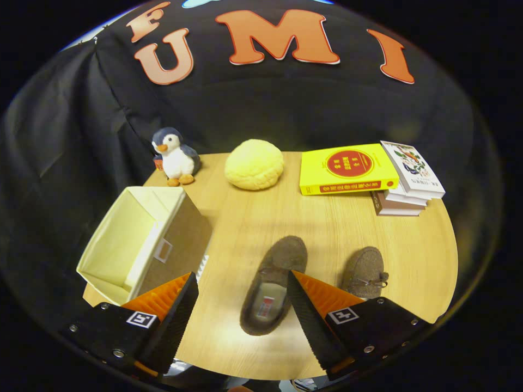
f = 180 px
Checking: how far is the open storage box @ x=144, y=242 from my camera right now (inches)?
15.8 inches
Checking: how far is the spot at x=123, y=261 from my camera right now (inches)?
12.7 inches
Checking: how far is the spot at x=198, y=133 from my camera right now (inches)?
29.8 inches
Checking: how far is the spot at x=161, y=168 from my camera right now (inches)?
22.2 inches
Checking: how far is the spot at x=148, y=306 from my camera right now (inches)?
2.7 inches
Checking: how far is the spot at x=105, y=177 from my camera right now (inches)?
29.4 inches
